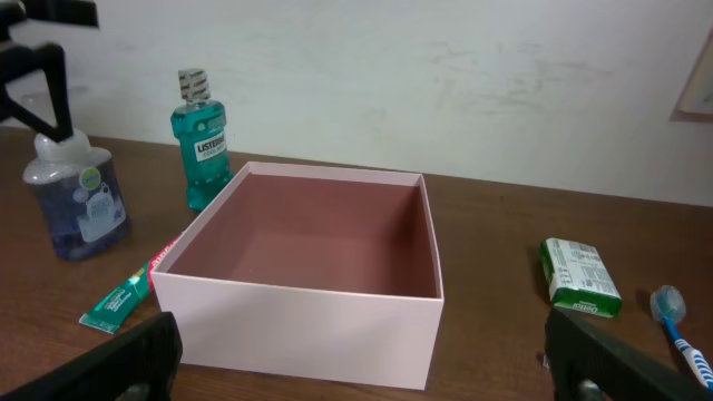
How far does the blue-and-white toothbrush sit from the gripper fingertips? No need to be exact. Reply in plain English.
Estimated at 15 inches.

